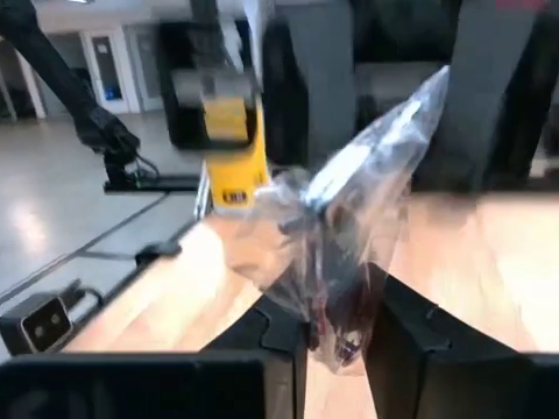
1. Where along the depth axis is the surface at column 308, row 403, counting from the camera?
11 inches
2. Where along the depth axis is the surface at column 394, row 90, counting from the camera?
5 inches
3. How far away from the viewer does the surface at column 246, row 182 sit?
23 inches
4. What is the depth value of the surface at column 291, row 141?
5 inches
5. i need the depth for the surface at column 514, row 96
4 inches
